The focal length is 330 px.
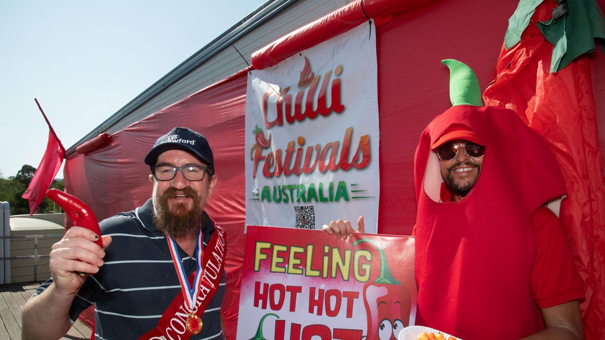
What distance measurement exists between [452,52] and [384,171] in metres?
0.95

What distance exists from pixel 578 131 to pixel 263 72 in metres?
2.89

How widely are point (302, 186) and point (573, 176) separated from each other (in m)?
1.99

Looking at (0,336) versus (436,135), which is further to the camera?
(0,336)

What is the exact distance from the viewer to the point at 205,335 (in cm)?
176

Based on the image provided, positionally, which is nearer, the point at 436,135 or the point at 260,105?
the point at 436,135

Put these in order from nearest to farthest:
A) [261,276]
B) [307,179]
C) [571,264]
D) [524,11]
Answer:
[571,264] → [524,11] → [261,276] → [307,179]

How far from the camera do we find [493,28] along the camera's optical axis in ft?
6.62

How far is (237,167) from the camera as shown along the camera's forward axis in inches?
159

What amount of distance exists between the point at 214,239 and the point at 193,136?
64 cm

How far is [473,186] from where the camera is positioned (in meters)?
1.38

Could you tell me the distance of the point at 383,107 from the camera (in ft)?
8.49

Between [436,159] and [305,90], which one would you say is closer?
[436,159]

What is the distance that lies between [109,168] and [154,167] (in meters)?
6.38

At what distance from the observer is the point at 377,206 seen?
2.52m

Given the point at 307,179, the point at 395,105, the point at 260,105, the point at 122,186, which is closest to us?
the point at 395,105

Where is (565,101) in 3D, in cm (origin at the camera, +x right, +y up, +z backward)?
(122, 32, -153)

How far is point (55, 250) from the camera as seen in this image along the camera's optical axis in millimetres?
1166

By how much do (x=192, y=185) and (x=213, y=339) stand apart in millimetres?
858

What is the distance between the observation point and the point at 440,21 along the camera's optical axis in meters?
2.27

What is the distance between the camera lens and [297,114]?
3154mm

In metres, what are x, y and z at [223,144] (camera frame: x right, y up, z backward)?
(-1.01, 0.33, -4.23)

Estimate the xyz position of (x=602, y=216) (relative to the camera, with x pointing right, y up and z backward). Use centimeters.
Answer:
(135, -21, -148)
